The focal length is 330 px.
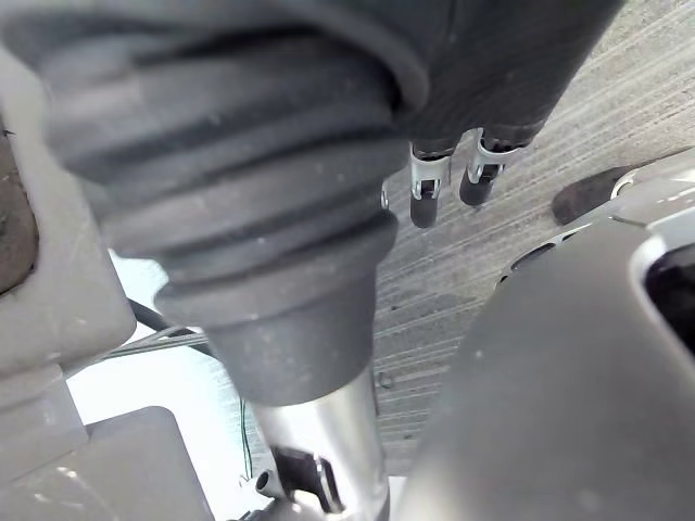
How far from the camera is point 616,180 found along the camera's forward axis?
46.1cm

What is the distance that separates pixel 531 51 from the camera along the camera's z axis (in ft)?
0.21

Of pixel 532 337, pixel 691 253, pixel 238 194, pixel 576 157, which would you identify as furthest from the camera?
pixel 576 157

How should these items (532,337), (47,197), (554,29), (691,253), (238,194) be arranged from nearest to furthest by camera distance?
1. (238,194)
2. (554,29)
3. (532,337)
4. (691,253)
5. (47,197)

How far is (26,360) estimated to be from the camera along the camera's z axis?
12.3 cm

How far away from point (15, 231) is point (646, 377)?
8.04 inches

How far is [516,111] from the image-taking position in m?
0.09

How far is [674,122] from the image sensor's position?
1.365 feet

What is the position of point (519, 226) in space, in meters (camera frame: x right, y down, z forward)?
(0.296, -0.078, 0.538)

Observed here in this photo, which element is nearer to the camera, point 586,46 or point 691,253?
point 586,46

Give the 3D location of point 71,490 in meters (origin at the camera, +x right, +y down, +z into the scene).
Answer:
(-0.104, 0.084, 0.124)

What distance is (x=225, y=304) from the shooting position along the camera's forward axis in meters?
0.04

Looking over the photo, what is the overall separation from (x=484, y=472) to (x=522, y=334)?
0.03 m

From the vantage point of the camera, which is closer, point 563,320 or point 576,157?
point 563,320

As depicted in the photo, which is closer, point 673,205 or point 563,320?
point 563,320

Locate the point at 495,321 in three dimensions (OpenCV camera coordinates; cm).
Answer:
(4.2, 1.3, 8.8)

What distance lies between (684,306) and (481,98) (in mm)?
102

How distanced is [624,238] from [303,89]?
0.360 feet

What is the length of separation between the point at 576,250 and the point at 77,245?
0.19 meters

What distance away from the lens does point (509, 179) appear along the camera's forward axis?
534 millimetres

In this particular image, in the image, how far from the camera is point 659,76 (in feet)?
1.36

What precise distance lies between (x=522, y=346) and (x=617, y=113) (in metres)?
0.55

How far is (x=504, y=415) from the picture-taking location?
0.07 meters
